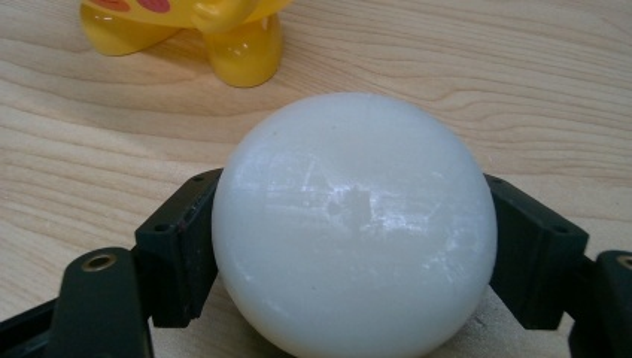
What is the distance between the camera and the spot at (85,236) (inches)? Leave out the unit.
4.1
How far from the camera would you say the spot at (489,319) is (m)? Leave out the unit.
0.093
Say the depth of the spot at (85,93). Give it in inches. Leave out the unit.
5.2
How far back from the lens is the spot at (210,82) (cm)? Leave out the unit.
13.4
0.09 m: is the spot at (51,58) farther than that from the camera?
yep
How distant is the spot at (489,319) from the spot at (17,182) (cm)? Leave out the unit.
16.0
